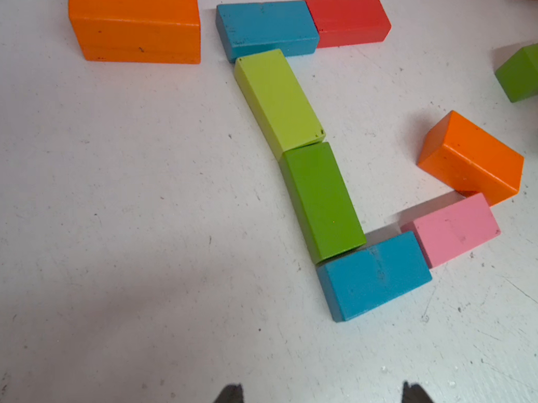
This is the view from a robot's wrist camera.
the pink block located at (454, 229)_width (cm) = 2.8
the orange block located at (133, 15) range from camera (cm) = 17.3
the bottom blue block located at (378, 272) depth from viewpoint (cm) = 18.8
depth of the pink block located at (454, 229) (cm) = 21.2
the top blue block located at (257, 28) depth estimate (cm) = 21.3
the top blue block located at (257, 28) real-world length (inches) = 2.4
